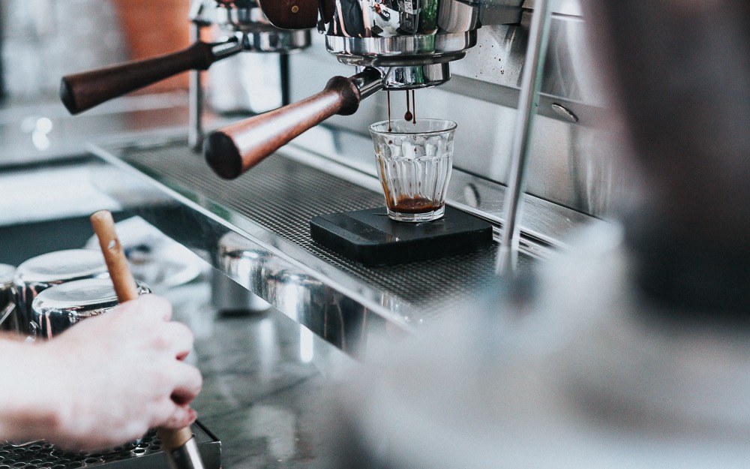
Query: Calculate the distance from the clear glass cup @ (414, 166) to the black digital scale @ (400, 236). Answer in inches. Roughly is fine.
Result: roughly 3 inches
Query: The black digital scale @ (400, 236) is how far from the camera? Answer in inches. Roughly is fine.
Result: About 42 inches from the camera.
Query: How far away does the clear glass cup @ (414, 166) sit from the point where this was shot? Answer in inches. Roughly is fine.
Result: The depth is 43 inches.
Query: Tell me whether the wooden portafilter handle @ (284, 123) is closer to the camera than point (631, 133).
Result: No
